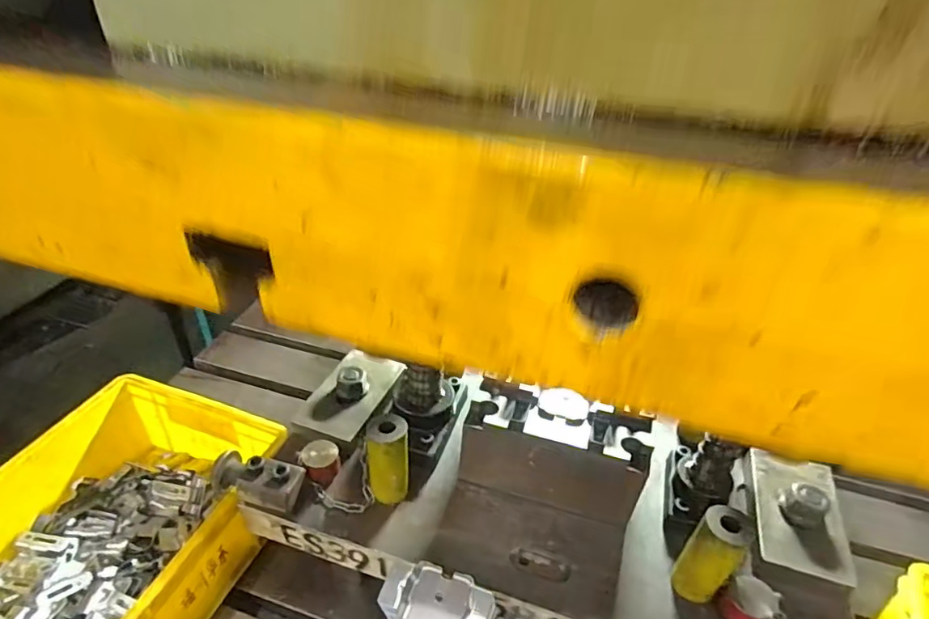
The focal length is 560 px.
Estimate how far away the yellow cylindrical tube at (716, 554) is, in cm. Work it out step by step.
Endpoints: (740, 511), (684, 600)
Actual size: about 9.1 cm
Size in pixels = sqrt((740 - 684)^2 + (600 - 511)^2) = 105 px
Depth = focal length * actual size / size in pixels = 560 * 9.1 / 105 = 48.5 cm
